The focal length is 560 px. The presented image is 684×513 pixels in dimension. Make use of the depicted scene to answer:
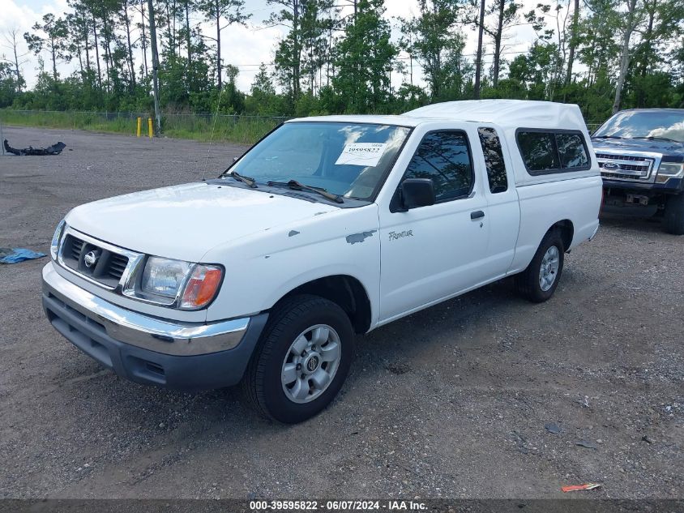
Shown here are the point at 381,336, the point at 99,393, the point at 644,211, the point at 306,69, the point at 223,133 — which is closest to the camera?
the point at 99,393

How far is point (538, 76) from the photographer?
40147 mm

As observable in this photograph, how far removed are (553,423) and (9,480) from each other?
3.21 metres

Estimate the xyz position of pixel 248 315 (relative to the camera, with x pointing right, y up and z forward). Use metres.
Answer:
(-0.51, -0.32, 3.06)

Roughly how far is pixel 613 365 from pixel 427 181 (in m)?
2.31

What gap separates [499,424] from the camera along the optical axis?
3650 millimetres

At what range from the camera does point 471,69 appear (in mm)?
39869

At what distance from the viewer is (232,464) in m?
3.15

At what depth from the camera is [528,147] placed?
5475mm

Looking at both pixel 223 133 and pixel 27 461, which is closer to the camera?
pixel 27 461

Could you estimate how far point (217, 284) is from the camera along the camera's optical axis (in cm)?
293

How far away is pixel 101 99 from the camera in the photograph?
6039cm

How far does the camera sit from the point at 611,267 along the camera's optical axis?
7.54m

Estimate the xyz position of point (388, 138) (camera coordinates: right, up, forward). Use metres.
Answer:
(0.35, 0.89, 4.24)

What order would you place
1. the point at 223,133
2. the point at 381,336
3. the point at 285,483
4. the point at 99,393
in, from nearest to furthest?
the point at 285,483 < the point at 99,393 < the point at 381,336 < the point at 223,133

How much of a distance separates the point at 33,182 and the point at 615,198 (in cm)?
1253

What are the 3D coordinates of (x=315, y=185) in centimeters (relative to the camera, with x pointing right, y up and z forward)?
(-19, 51, 409)

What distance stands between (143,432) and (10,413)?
891 millimetres

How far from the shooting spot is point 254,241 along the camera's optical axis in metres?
3.08

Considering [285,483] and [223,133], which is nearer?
[285,483]

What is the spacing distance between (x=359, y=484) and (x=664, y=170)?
8735 mm

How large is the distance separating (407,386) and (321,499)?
1.39 m

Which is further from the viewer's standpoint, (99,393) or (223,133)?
(223,133)
